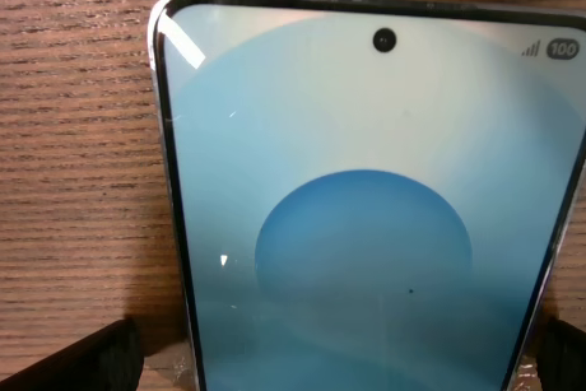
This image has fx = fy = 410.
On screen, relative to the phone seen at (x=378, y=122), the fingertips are lower.
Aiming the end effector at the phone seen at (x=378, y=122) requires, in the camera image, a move up.
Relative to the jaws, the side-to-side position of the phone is 7 mm to the right.
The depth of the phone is 69 mm.
